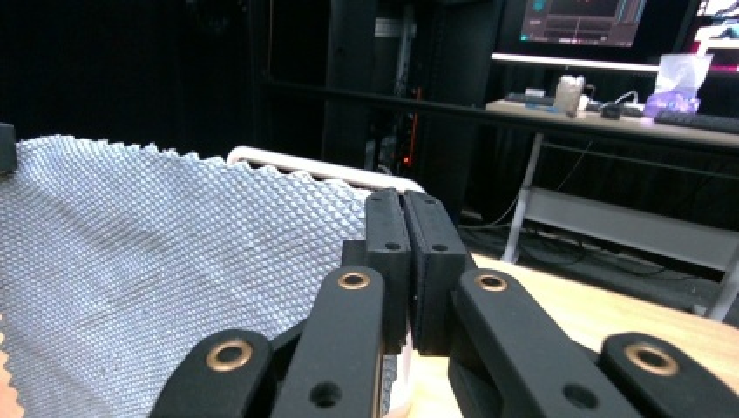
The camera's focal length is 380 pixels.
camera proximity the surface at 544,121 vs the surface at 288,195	the surface at 288,195
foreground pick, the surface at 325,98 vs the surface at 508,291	the surface at 508,291
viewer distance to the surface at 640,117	1190mm
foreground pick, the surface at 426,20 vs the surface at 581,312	the surface at 581,312
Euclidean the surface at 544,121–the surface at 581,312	699mm
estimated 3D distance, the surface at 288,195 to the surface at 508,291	100mm
